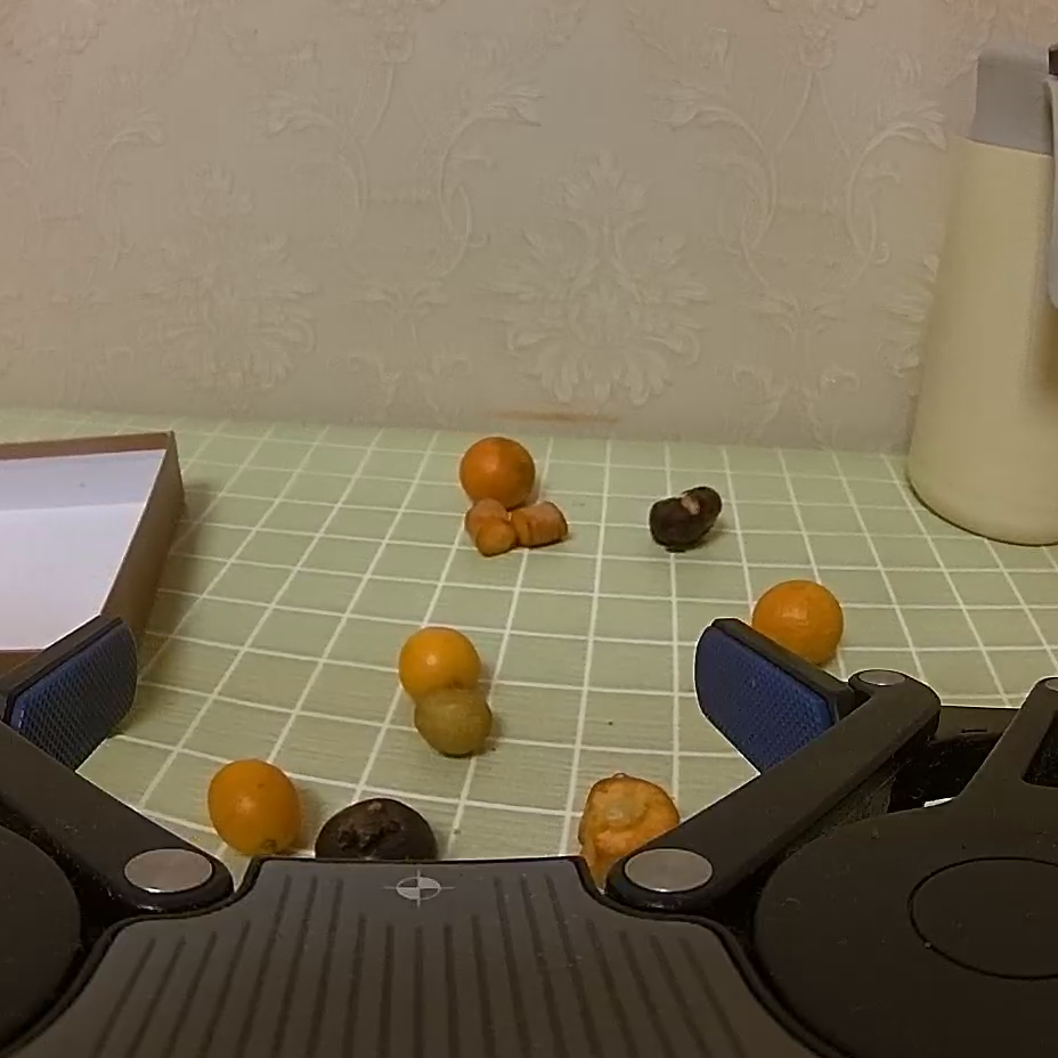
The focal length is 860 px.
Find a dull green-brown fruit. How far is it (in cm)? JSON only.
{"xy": [454, 719], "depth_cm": 29.5}
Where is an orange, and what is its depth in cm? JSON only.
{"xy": [251, 802], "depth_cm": 25.1}
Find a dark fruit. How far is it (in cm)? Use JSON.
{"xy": [372, 828], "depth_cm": 23.9}
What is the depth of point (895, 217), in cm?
47.5
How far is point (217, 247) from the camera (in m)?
0.594
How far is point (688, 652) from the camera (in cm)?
35.0
